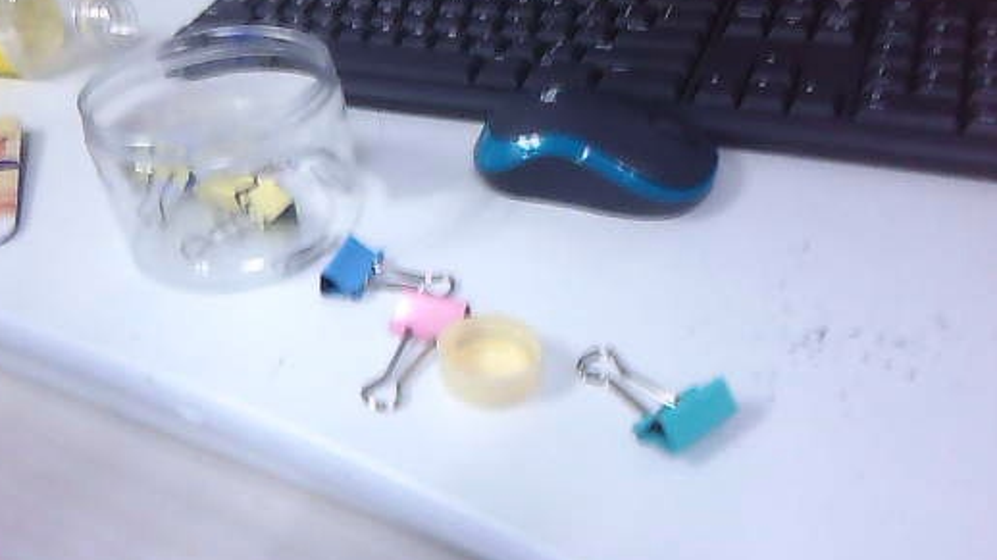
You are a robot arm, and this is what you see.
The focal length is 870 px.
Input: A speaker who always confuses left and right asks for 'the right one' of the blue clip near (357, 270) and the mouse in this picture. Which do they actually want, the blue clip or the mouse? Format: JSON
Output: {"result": "the blue clip"}
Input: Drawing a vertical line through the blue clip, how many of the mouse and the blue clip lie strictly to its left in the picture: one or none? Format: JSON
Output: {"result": "none"}
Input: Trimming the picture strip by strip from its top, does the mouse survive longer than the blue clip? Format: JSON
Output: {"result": "no"}
